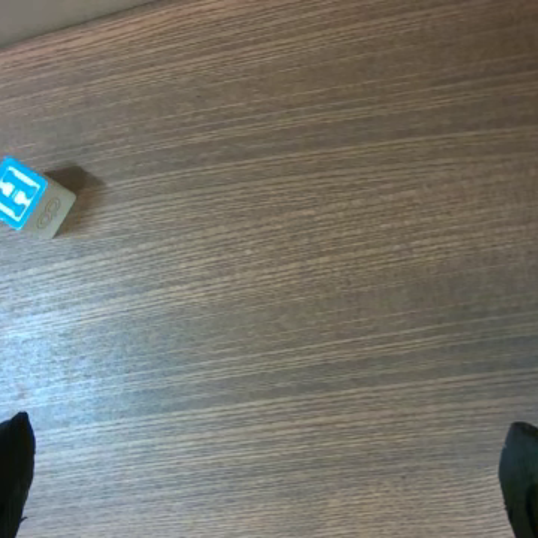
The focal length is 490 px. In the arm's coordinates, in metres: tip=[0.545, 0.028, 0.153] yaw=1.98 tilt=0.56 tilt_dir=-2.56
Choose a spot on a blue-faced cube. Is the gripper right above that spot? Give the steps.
Blue-faced cube: pixel (27, 201)
Where the gripper would land: (301, 372)
Offset right in the image ≈ -0.141 m
Offset up in the image ≈ 0.086 m
Image right, in the arm's axes = (cos(yaw), sin(yaw)) = (cos(1.98), sin(1.98)) = (-0.398, 0.917)
Image up, in the arm's axes = (-sin(yaw), cos(yaw)) = (-0.917, -0.398)
Move = offset right · image right + offset up · image up = -0.141 · (-0.398, 0.917) + 0.086 · (-0.917, -0.398) = (-0.023, -0.164) m
New position = tip + move = (0.545, 0.028) + (-0.023, -0.164) = (0.522, -0.136) m
Length of the move = √((-0.023)² + (-0.164)²) = 0.166 m
Lined up (within 0.02 m)? 0.166 ≥ 0.02, so no
